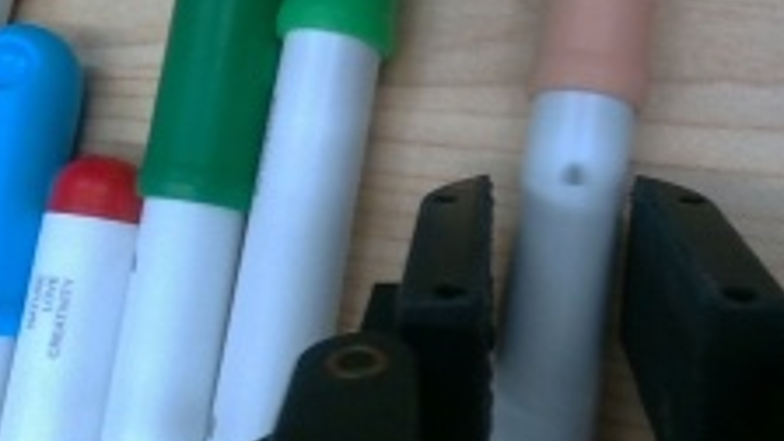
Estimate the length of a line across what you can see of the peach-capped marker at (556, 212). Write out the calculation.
Actual size ~ 1.1 cm
Endpoints: (523, 207), (616, 221)
Size in pixels = sqrt((616 - 523)**2 + (221 - 207)**2) = 94 px
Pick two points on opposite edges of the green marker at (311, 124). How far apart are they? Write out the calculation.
Actual size ~ 1.4 cm
Endpoints: (270, 118), (366, 134)
Size in pixels = sqrt((366 - 270)**2 + (134 - 118)**2) = 97 px
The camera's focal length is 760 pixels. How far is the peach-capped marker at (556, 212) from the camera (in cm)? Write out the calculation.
Distance = focal length * actual size / size in pixels = 760 * 1.1 / 94 = 8.9 cm
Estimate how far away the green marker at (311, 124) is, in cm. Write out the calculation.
Distance = focal length * actual size / size in pixels = 760 * 1.4 / 97 = 11.0 cm
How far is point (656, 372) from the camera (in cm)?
8.3
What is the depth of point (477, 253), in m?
0.079
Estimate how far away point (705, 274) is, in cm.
7.3
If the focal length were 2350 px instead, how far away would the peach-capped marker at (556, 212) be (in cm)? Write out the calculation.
Distance = focal length * actual size / size in pixels = 2350 * 1.1 / 94 = 27.5 cm
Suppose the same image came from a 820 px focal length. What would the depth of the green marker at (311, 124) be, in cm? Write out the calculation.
Distance = focal length * actual size / size in pixels = 820 * 1.4 / 97 = 11.8 cm
